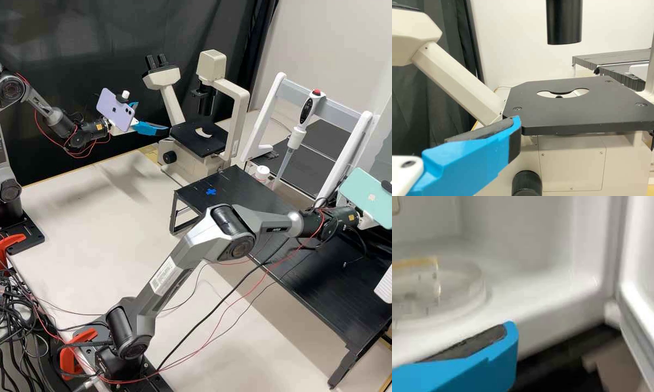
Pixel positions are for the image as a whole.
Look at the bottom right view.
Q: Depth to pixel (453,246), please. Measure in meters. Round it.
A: Estimated at 0.37 m.
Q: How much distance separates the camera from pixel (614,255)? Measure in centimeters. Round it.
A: Maybe 24 cm.
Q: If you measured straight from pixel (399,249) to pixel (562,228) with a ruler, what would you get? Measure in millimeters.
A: ~202 mm
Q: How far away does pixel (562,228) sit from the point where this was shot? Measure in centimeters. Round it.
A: Depth: 27 cm.
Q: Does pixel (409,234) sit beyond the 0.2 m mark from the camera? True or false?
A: True.
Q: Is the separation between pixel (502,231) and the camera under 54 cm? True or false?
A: True.
